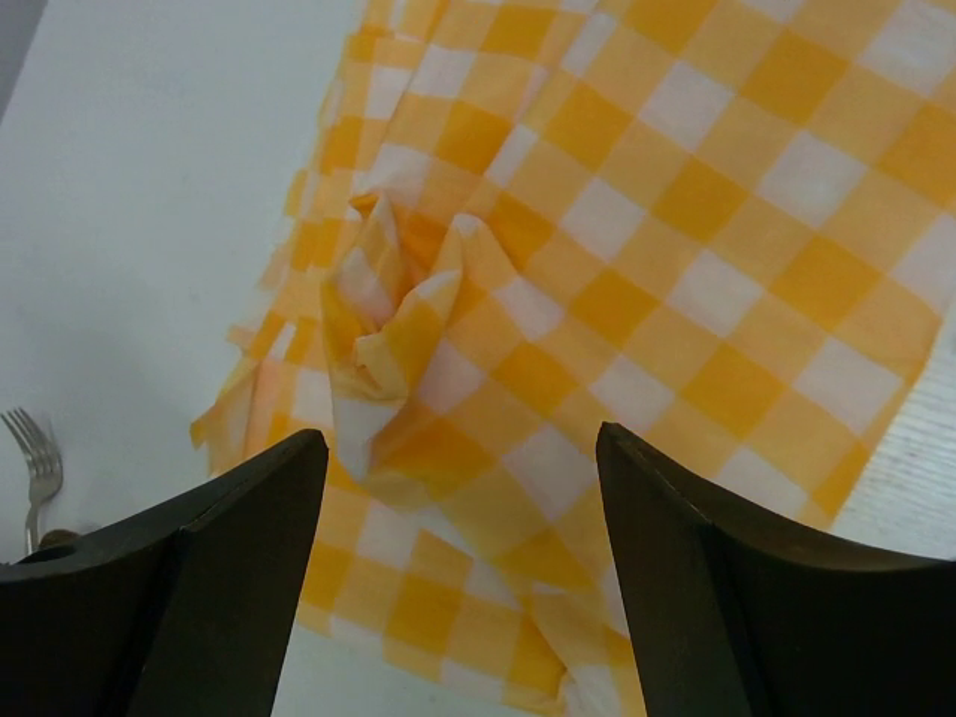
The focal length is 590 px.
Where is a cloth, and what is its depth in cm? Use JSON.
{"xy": [659, 217], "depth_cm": 21.9}
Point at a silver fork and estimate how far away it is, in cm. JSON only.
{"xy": [45, 462], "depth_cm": 35.7}
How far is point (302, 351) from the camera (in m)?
0.285
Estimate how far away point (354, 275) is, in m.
0.210
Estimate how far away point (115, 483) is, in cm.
33.7
